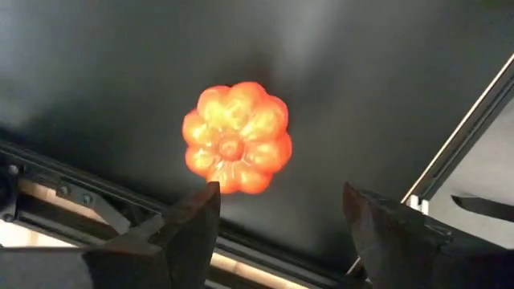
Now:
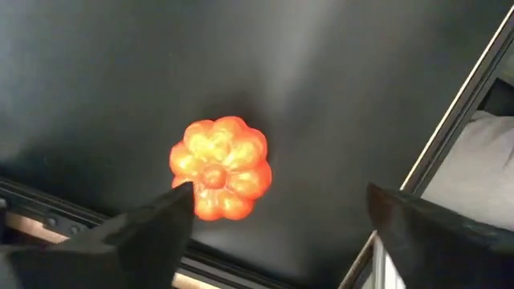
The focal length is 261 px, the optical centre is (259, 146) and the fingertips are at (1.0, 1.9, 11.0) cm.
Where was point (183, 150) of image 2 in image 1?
[197, 118]
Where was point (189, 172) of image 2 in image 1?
[204, 142]
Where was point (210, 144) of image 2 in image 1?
[226, 112]
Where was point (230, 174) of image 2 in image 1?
[248, 145]
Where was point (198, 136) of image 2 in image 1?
[214, 104]
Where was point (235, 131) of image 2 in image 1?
[254, 98]
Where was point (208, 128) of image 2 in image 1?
[224, 94]
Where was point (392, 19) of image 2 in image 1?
out of view
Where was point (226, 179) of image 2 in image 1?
[244, 151]
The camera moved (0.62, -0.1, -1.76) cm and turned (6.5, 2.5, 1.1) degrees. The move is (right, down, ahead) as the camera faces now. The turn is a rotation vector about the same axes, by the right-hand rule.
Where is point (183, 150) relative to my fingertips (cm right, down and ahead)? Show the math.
Same point in image 1: (197, 118)
Lens distortion: small
With the camera's turn undone = (197, 118) rotated by (-6.5, -2.5, -1.1) degrees = (185, 149)
Shift in x = 185 - 183 = 2 px, too small to triangulate
Estimated depth ~ 19.0 cm
Right of the camera = (x - centre x) * depth / focal length = (183 - 259) * 19.0 / 261 = -5.5 cm
Down from the camera = (y - centre y) * depth / focal length = (150 - 146) * 19.0 / 261 = 0.3 cm
From the fingertips = (right, down, depth) - fingertips = (-5.5, 0.3, 19.0) - (1.0, 1.9, 11.0) = (-6.5, -1.6, 8.0) cm
Is that point where the fingertips would close? no
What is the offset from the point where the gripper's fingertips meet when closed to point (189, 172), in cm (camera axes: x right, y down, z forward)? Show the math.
Same point in image 1: (204, 142)
Lens distortion: small
With the camera's turn undone = (204, 142) rotated by (-6.5, -2.5, -1.1) degrees = (192, 173)
Shift in x = 192 - 189 = 3 px, too small to triangulate
Estimated depth ~ 18.5 cm
Right of the camera = (x - centre x) * depth / focal length = (189 - 259) * 18.5 / 261 = -5.0 cm
Down from the camera = (y - centre y) * depth / focal length = (172 - 146) * 18.5 / 261 = 1.8 cm
From the fingertips = (right, down, depth) - fingertips = (-5.0, 1.8, 18.5) - (1.0, 1.9, 11.0) = (-6.0, -0.1, 7.5) cm
Is that point where the fingertips would close? no
